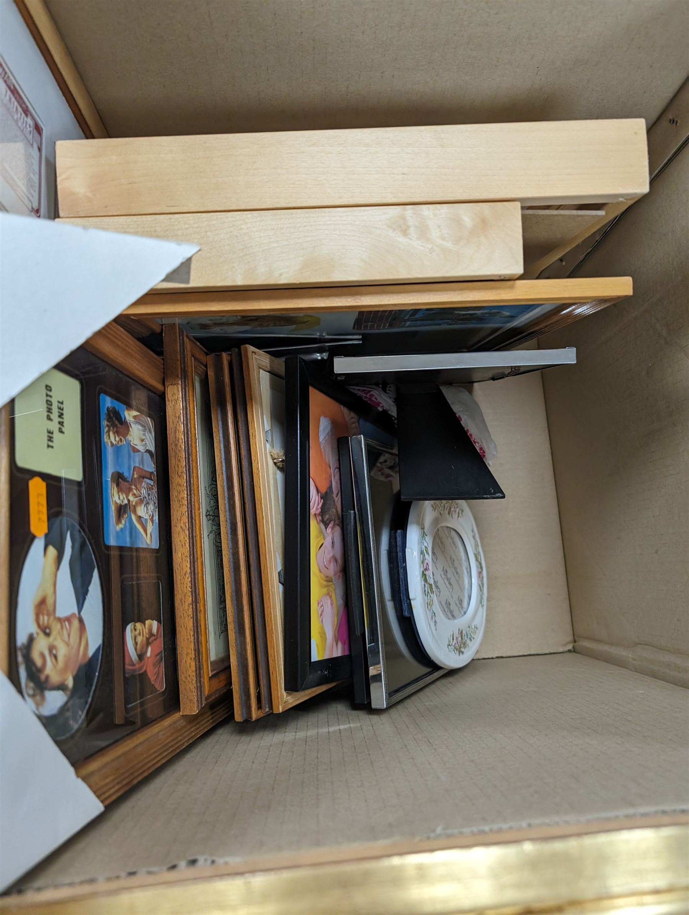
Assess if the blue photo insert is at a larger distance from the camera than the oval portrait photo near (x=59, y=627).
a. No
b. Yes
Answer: b
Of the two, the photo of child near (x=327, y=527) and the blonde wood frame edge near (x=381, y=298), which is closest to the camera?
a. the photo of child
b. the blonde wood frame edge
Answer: b
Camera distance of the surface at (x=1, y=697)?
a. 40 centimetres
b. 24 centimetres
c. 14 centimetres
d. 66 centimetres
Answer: a
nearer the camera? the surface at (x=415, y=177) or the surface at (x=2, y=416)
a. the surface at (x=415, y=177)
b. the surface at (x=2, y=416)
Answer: b
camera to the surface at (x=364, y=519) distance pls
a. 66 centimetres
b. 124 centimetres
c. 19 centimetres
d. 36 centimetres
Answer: a
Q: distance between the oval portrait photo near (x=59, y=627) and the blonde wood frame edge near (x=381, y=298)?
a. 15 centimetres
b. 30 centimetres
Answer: b
